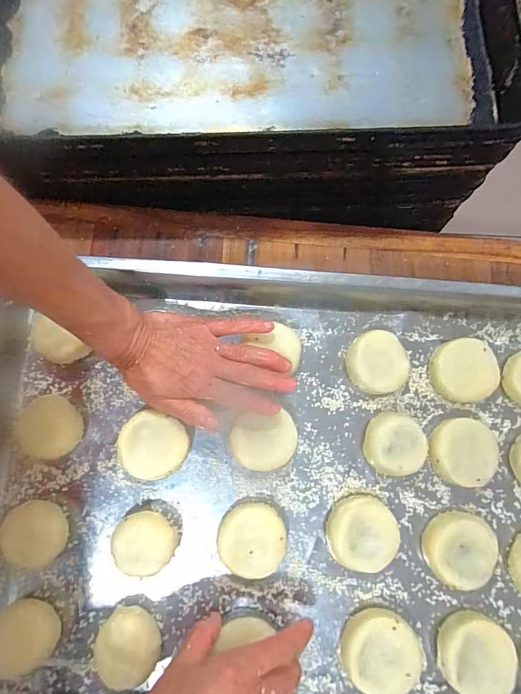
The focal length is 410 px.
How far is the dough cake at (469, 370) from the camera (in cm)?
38.9
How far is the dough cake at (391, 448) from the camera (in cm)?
37.1
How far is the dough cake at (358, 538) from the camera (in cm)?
35.5
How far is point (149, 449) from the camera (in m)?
0.355
